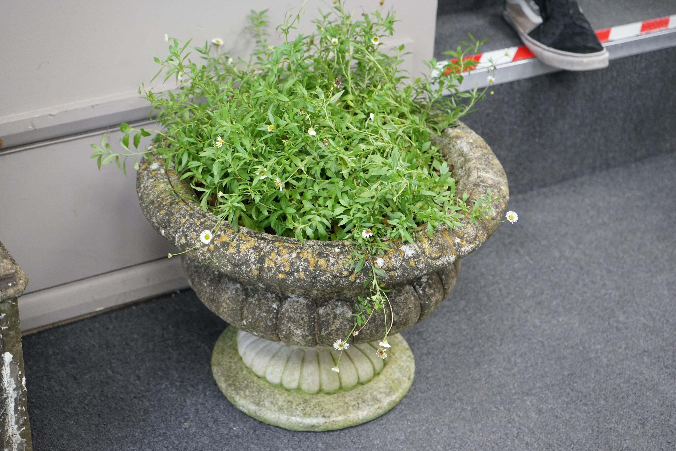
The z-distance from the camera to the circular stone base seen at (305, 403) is 1329 millimetres.
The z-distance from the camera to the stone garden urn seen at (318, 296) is 1185 millimetres.
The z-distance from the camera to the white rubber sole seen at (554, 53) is 1584 millimetres.
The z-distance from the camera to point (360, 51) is 1288 millimetres.
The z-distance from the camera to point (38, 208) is 1376 millimetres.
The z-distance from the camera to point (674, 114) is 1866 millimetres.
